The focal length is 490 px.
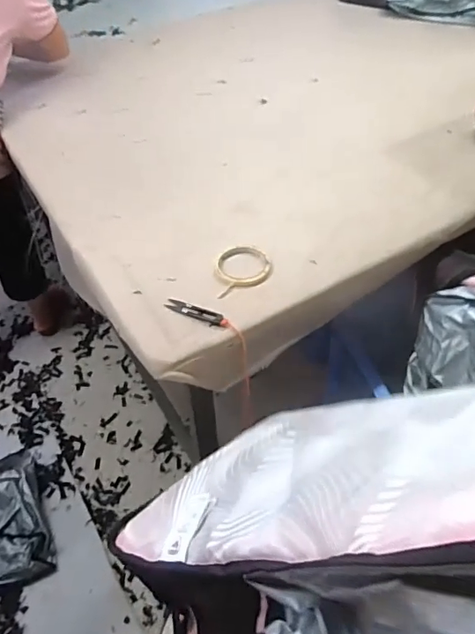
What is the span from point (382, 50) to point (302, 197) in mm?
687

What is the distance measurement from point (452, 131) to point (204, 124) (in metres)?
0.526

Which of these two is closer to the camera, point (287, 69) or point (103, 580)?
point (103, 580)

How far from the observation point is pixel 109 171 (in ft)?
3.350

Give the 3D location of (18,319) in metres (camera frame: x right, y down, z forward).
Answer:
(-0.754, 0.010, 1.670)

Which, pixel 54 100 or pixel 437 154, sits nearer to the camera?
pixel 437 154

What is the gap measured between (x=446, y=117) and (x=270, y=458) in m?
0.870

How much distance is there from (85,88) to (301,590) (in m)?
1.267

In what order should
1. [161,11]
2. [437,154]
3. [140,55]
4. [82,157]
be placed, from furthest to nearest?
[161,11]
[140,55]
[82,157]
[437,154]

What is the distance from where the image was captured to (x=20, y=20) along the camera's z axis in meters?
1.100

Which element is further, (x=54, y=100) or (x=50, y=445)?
(x=50, y=445)

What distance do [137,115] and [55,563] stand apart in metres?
1.097

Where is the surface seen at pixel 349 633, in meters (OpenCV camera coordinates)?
(0.074, 0.213, 0.335)

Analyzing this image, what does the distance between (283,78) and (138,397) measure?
0.973 m

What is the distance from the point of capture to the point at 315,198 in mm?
895

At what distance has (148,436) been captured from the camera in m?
1.402

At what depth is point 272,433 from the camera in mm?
594

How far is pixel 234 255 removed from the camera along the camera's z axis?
825mm

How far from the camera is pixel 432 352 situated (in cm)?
73.1

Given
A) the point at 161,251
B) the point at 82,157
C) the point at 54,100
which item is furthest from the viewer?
the point at 54,100

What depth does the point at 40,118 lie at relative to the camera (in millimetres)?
1139

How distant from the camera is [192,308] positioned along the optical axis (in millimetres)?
755

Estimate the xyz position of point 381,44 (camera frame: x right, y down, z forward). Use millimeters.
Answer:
(384, -734, 1346)
